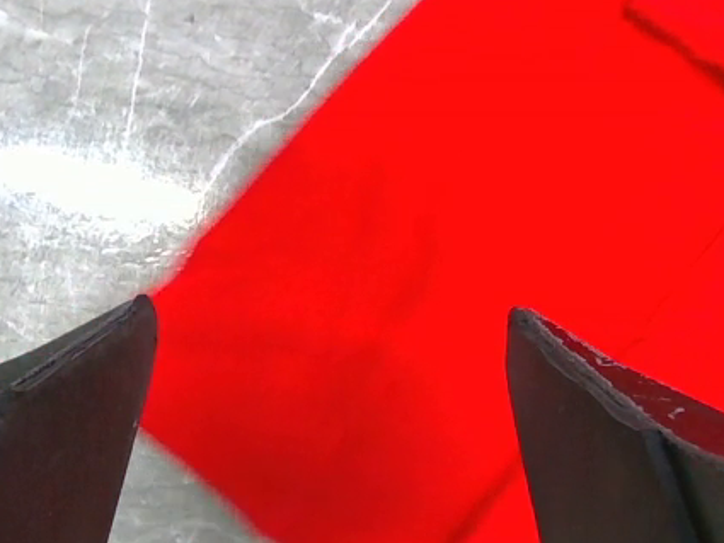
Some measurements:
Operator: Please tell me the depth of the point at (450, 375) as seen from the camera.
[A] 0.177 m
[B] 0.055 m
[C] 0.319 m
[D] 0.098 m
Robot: C
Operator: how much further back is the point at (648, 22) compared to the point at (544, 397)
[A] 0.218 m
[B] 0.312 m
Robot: A
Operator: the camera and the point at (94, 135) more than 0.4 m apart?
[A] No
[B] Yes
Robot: A
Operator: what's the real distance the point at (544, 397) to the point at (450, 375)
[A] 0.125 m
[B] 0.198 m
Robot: B
